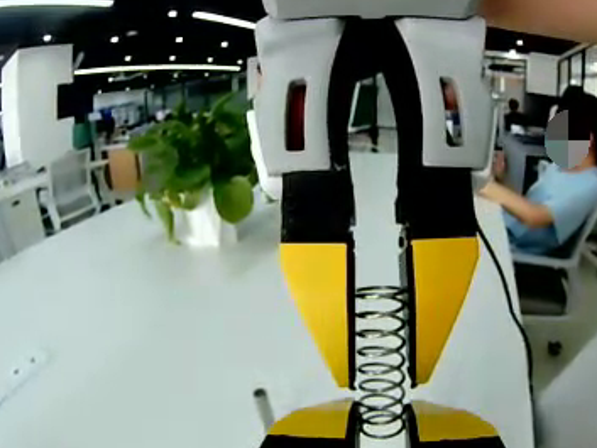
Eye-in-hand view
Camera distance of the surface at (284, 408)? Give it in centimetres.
31.3
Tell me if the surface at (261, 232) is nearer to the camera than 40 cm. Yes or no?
no
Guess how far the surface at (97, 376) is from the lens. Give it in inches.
14.3
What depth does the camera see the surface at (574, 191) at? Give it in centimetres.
79.8
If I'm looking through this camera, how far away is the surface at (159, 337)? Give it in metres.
0.437
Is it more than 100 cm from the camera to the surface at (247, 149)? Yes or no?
no
